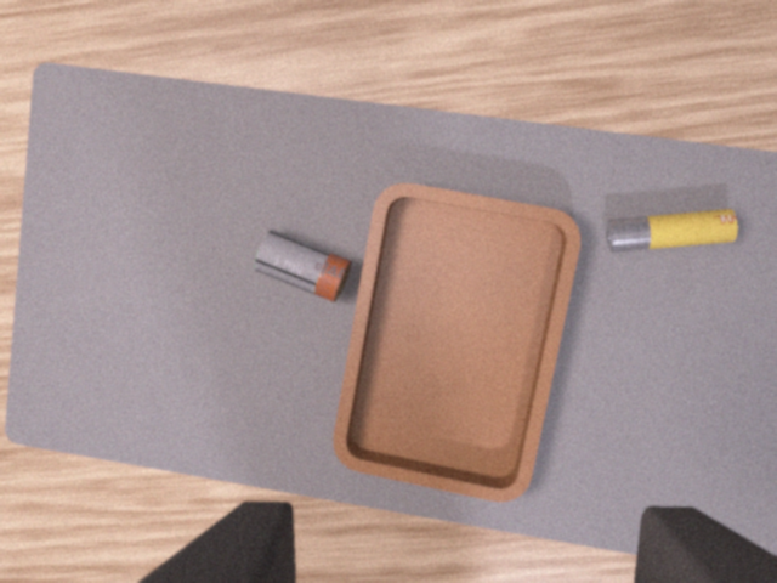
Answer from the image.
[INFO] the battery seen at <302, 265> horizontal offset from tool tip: left by 66 mm
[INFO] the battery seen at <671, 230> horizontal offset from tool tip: right by 135 mm
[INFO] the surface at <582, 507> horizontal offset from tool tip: right by 97 mm
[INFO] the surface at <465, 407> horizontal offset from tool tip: right by 28 mm
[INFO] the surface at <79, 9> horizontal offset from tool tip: left by 204 mm
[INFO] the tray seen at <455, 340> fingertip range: 314 mm
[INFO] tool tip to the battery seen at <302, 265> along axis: 297 mm
